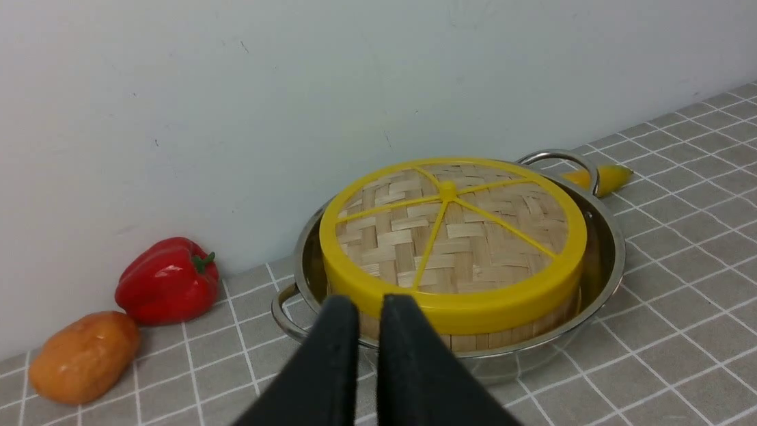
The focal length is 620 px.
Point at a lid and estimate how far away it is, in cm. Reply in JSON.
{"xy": [453, 232], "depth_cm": 48.2}
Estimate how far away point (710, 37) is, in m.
0.808
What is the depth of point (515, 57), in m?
0.698
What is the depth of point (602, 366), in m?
0.483
